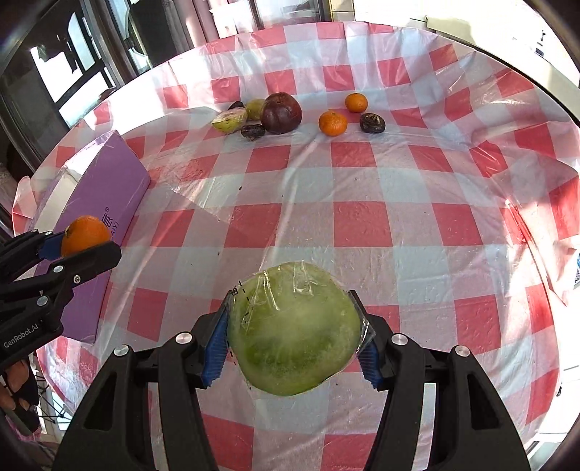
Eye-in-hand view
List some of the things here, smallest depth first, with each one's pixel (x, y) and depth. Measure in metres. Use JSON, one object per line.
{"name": "dark red apple", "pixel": [281, 113], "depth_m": 0.286}
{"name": "yellow-green fruit", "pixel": [229, 121], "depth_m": 0.317}
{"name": "yellow-green fruit", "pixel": [254, 107], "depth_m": 0.347}

